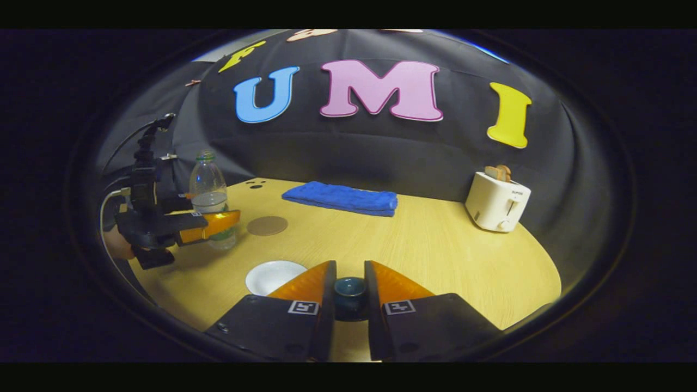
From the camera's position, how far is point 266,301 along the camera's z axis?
0.237ft

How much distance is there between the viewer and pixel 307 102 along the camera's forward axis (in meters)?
0.495

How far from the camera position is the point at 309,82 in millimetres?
439

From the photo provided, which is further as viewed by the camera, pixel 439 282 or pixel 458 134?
pixel 458 134

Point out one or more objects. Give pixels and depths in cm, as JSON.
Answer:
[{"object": "wooden table", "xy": [435, 250], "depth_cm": 33.4}, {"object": "white toaster", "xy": [496, 208], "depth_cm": 35.1}, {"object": "round brown coaster", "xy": [267, 225], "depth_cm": 41.2}, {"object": "dark lid", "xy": [349, 293], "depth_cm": 10.8}, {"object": "folded blue towel", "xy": [343, 198], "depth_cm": 54.4}, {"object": "bottle", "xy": [207, 188], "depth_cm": 22.6}]

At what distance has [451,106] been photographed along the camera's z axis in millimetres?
370

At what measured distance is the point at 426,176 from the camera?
556 millimetres

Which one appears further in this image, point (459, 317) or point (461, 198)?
point (461, 198)

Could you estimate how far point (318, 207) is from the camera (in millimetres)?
526

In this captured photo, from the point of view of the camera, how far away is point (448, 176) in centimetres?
52.6

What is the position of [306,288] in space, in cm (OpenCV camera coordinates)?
(-2.4, 5.1, 9.7)

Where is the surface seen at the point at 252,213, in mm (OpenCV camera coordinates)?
(-272, 1, 470)

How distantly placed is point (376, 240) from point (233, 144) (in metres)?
0.791

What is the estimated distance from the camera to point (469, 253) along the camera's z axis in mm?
314

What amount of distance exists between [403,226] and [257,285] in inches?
13.96

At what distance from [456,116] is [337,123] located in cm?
38.2

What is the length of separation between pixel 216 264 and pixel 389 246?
34.6cm

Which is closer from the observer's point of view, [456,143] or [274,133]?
[456,143]
